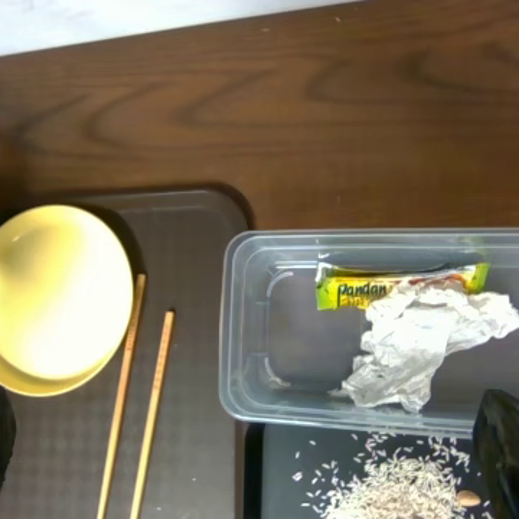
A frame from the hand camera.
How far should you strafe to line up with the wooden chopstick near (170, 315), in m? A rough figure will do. Left by 0.07 m.
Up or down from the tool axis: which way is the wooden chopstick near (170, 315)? Down.
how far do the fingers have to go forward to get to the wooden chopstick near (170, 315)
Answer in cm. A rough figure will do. 31 cm.
